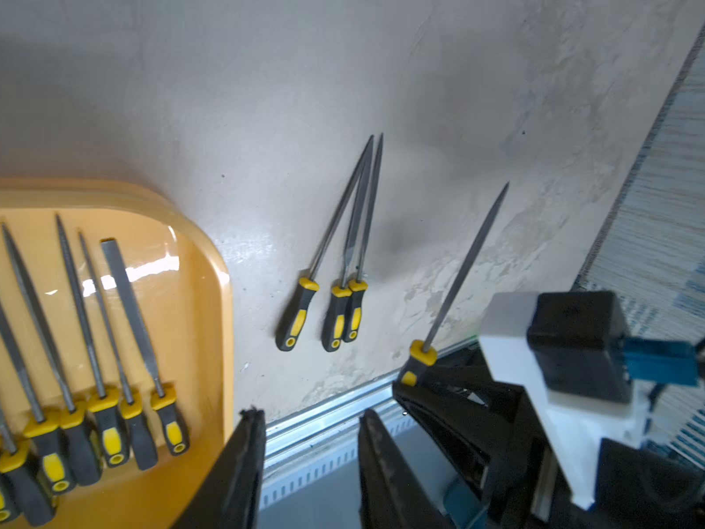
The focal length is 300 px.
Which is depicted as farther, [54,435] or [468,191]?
[468,191]

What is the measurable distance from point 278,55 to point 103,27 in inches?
3.30

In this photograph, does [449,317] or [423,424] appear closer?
[423,424]

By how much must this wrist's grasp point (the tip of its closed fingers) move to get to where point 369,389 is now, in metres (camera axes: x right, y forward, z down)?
(0.030, 0.271, 0.093)

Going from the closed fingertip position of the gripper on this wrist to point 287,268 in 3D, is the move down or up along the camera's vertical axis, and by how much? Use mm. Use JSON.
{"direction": "up", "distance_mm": 46}

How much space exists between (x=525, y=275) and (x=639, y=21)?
28.7 cm

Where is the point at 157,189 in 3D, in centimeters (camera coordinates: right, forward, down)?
(-11.1, 15.4, -4.0)

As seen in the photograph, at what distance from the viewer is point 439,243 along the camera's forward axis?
0.32m

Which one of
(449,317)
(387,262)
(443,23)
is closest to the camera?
(443,23)

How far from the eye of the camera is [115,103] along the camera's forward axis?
0.427 ft

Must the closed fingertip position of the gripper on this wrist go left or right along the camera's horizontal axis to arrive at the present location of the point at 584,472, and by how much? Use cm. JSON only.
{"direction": "right", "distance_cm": 12.0}

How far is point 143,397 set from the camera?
198 mm

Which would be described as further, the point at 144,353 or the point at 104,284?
the point at 144,353

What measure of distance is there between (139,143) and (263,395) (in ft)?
0.72

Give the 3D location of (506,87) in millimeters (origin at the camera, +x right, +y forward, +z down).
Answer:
(135, 279, -147)

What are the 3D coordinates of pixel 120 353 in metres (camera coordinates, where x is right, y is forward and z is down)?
(-0.152, 0.176, 0.055)

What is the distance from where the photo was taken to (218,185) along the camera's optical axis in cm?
17.2

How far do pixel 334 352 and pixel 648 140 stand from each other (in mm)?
572

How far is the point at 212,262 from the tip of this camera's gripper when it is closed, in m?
0.08

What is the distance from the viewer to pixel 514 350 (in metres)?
0.14

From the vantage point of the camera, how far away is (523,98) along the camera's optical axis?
298mm

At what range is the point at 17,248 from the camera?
0.13m

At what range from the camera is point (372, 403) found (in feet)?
1.25

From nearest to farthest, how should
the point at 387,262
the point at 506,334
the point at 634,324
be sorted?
the point at 506,334
the point at 387,262
the point at 634,324

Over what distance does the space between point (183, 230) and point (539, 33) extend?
32.9 cm

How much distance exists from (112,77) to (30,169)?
0.06 m

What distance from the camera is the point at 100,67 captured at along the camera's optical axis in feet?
0.40
